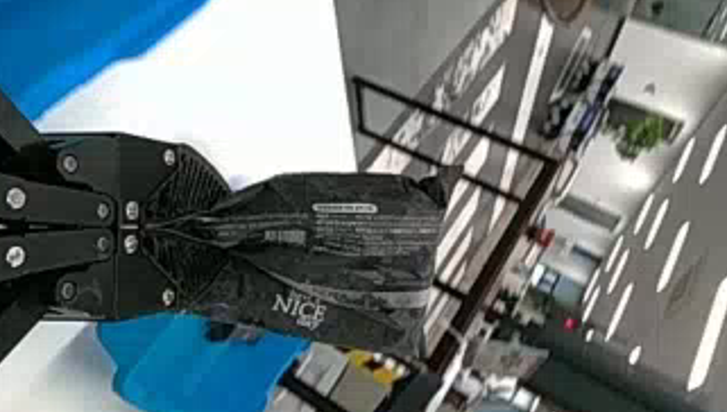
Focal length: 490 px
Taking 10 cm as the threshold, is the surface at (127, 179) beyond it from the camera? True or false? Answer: True.
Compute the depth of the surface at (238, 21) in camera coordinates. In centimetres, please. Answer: ~43.7 cm.
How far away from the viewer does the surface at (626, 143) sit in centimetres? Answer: ~860.1 cm.
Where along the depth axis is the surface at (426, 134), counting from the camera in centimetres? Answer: ~336.2 cm.
